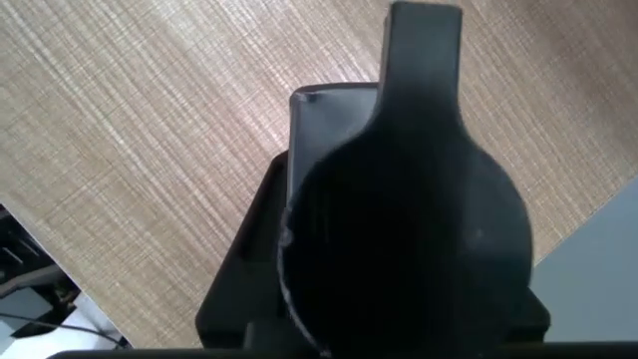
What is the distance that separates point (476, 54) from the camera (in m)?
0.172

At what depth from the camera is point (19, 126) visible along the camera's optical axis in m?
0.159

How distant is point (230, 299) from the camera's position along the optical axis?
7.1 centimetres

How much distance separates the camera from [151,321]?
0.540ft

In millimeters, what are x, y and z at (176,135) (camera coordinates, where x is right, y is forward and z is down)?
(-71, 163, -22)

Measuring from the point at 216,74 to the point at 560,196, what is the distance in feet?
0.634

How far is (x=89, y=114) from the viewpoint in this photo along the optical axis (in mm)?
160

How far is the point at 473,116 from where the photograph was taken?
0.172 m

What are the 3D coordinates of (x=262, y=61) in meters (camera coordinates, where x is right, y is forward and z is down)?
(-0.028, 0.165, -0.059)

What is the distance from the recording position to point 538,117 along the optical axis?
0.575 feet

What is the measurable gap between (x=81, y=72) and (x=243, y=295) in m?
0.155

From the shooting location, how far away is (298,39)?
0.547 ft

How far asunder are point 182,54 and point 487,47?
0.158 metres
